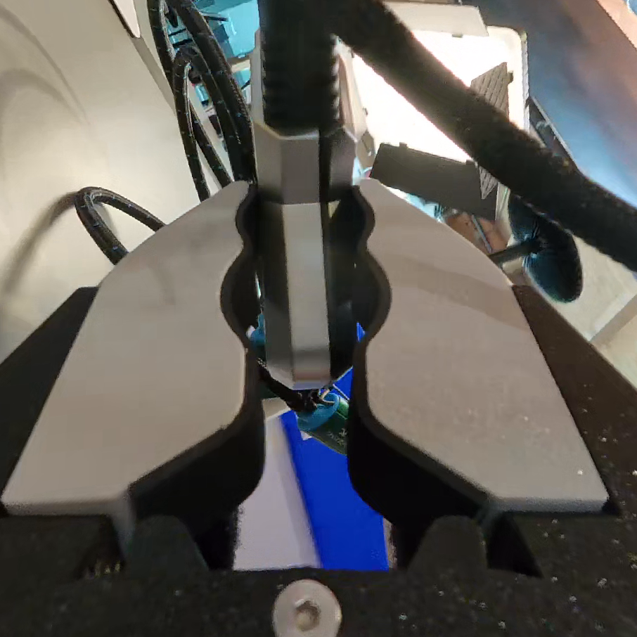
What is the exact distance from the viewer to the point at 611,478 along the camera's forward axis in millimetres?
69

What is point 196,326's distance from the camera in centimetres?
8.6

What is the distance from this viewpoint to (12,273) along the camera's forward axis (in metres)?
0.164

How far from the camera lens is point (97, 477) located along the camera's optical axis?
6.8 centimetres

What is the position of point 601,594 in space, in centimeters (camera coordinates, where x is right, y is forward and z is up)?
(2.7, 6.0, -2.5)

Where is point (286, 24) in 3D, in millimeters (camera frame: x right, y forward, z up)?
(-6, 85, 48)

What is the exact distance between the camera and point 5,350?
15.2 cm

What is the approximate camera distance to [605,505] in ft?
0.221

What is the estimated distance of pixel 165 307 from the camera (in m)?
0.090

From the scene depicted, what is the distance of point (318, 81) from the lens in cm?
9.3

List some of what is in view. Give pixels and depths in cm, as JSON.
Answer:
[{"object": "flat grey hub", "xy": [295, 273], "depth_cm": 11.5}]
